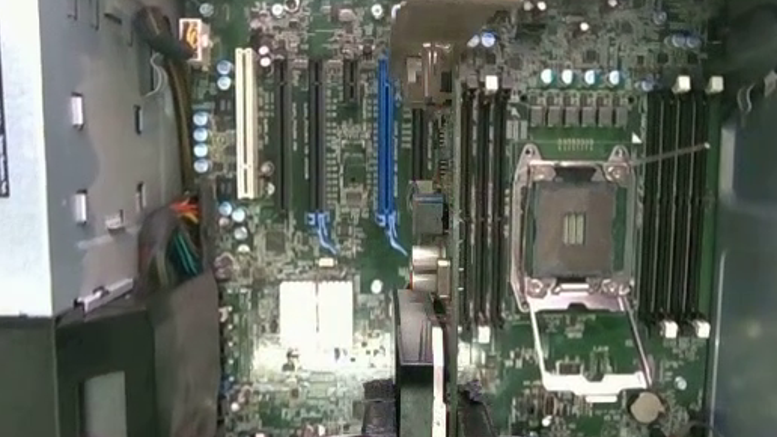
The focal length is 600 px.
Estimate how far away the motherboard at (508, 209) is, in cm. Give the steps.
True span ~ 30.7 cm
Edge pixels: (216, 227), (714, 198)
Apparent span = sqrt((714 - 216)**2 + (227 - 198)**2) = 499 px
Distance from the camera = focal length * true span / apparent span = 600 * 30.7 / 499 = 36.9 cm
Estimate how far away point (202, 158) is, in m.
0.350
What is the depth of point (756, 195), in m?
0.333
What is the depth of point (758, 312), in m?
0.330
